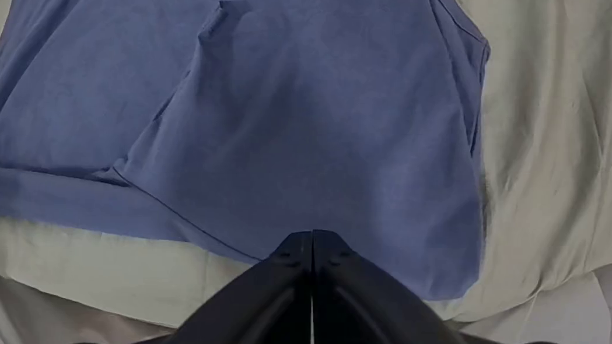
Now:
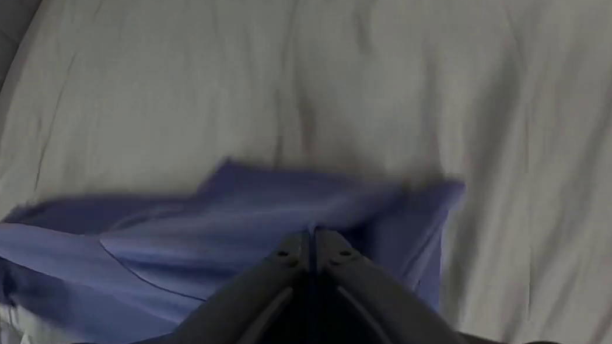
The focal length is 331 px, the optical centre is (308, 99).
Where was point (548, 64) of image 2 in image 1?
out of view
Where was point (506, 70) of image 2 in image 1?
out of view
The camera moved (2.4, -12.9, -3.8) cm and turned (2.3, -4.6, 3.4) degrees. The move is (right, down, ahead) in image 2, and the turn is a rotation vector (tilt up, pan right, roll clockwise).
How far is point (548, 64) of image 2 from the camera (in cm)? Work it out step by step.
Match in image 1: out of view, so can't triangulate
Depth by eye ~ 23.7 cm
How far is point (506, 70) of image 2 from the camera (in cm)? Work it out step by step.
Match in image 1: out of view, so can't triangulate
Depth by eye ~ 25.1 cm
